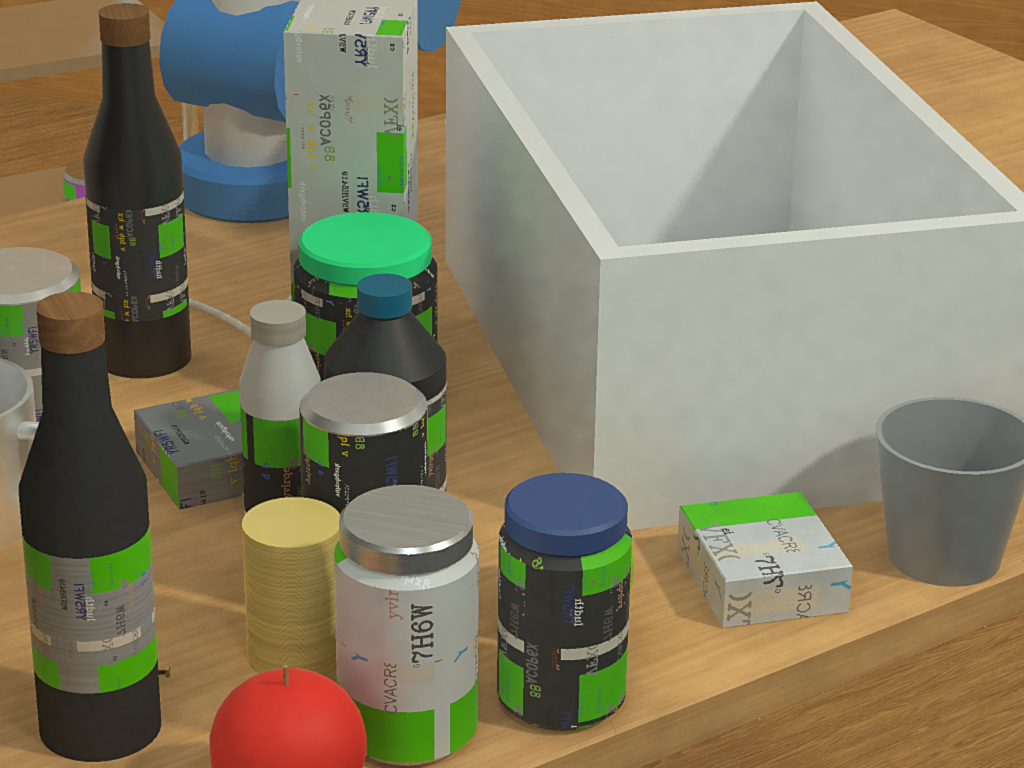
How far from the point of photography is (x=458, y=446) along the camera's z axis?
151.9cm

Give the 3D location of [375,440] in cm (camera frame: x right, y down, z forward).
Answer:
(-6.9, 2.9, 128.5)

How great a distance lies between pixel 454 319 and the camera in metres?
1.675

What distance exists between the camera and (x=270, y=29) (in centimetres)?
175.7

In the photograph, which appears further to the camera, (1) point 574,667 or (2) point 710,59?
(2) point 710,59

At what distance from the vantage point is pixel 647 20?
1.697 metres

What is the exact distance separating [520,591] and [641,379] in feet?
0.679

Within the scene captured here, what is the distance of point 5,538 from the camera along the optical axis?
1408mm

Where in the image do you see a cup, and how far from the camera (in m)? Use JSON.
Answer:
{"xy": [950, 505], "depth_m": 1.351}

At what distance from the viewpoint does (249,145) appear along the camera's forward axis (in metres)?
1.804

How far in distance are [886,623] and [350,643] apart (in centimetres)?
31.3

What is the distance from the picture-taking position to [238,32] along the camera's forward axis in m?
1.764

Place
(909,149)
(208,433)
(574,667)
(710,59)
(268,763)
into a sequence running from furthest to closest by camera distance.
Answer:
(710,59)
(909,149)
(208,433)
(574,667)
(268,763)

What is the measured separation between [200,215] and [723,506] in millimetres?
573

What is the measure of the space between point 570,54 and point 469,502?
377mm

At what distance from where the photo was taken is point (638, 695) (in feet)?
4.224

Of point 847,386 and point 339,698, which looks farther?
point 847,386

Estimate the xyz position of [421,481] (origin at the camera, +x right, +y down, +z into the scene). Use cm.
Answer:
(-4.7, 5.1, 131.8)
